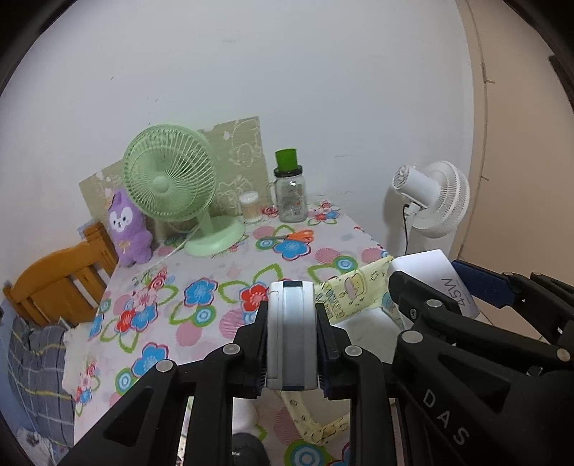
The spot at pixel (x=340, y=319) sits 30.2 cm from the camera.
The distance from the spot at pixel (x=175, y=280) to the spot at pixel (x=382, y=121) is 79.5 cm.
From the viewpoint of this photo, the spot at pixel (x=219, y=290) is 41.2 cm away.
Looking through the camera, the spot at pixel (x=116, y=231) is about 47.0 cm away.
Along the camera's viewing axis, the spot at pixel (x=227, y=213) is 65.5 cm out.
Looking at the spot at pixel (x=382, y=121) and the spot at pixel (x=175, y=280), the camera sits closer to the spot at pixel (x=175, y=280).
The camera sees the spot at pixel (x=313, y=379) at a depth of 6.9 cm.
